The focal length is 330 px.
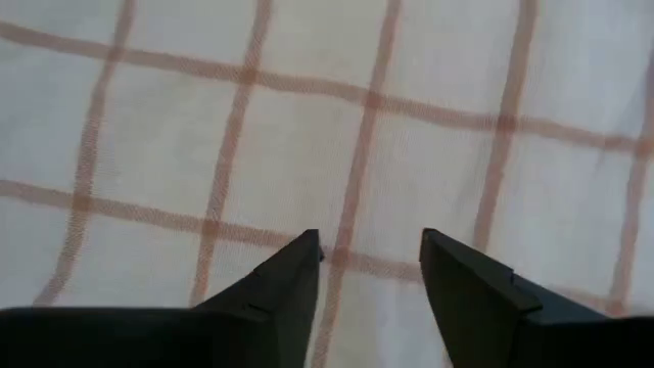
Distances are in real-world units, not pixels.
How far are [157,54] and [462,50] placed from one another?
0.13 metres

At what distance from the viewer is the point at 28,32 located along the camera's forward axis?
0.15 m

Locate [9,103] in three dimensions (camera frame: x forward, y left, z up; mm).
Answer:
(145, 142, 37)

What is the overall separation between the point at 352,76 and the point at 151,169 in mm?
97

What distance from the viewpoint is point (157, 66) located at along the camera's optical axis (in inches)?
5.72

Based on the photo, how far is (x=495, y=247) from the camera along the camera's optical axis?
0.466 ft

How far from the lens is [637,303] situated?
141 mm

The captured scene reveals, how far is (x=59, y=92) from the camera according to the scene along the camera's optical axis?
0.14m

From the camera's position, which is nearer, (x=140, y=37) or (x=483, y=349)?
(x=483, y=349)

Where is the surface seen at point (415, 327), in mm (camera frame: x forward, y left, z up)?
(141, -37, -60)

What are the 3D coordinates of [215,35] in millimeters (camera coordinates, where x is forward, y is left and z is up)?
(145, 51, 67)

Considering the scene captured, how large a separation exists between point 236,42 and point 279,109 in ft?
0.12

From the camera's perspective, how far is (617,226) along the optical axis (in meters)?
0.14

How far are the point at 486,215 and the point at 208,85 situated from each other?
0.13 meters

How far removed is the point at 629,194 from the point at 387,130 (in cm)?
10.9

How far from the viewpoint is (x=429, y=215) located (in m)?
0.14

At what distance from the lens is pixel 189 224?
0.14m

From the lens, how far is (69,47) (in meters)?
0.15

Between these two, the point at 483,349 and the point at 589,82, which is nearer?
the point at 483,349

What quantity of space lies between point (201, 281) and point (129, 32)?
11.5 cm

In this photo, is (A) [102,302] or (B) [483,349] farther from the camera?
(A) [102,302]
